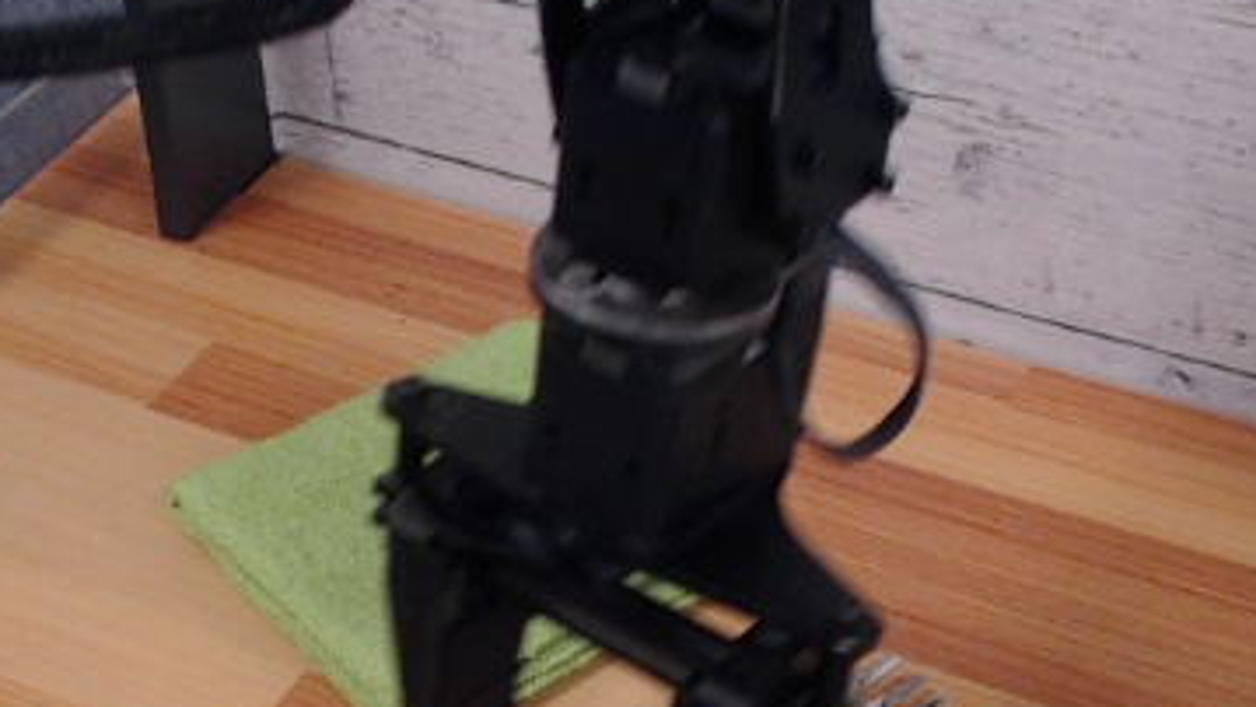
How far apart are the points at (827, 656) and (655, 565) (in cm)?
3.1
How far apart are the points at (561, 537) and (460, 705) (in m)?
0.060
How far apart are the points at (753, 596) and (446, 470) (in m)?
0.069
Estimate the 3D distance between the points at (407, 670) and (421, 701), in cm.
0.7
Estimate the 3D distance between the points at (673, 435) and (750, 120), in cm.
5.1
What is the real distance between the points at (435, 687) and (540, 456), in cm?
5.9
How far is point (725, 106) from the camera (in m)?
0.302
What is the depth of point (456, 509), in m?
0.377
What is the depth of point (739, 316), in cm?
32.2
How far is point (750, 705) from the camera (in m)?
0.344
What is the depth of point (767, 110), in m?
0.300
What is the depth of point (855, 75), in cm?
31.3
